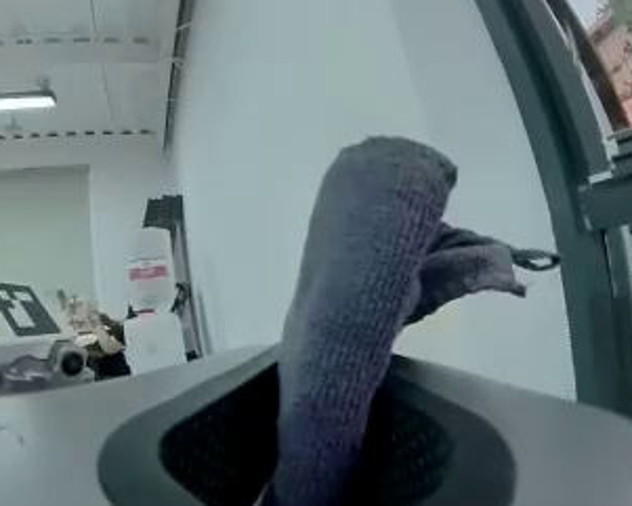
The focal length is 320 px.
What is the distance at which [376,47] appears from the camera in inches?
12.77

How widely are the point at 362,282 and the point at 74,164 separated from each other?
4.569 metres

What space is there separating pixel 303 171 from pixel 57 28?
8.662 ft

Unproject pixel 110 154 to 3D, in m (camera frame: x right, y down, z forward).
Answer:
(-2.666, -1.178, 3.514)

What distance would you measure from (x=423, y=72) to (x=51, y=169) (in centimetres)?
458.3

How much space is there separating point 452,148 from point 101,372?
7.594ft

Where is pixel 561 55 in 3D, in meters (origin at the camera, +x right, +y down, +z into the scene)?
(0.373, -0.278, 0.340)

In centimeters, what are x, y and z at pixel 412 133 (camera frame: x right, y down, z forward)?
(10.3, -12.4, 30.9)

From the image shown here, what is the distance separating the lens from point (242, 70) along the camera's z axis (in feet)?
2.684

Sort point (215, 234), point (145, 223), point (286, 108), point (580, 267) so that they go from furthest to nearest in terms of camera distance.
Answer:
point (145, 223)
point (215, 234)
point (286, 108)
point (580, 267)

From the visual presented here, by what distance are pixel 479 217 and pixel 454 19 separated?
287mm

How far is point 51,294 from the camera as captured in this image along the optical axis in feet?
10.634

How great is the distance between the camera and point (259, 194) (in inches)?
31.29

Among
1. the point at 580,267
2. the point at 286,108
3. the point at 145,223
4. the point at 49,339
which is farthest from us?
the point at 145,223

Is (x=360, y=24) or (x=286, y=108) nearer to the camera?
(x=360, y=24)

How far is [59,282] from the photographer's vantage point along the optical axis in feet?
10.776

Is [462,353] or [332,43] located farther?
[332,43]

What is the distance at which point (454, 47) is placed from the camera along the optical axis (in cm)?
33.2

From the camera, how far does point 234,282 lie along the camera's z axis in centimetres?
118.0

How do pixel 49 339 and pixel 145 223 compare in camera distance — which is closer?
pixel 49 339

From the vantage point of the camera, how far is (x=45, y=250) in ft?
10.477

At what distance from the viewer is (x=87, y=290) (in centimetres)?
339.9

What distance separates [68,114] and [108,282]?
2008mm
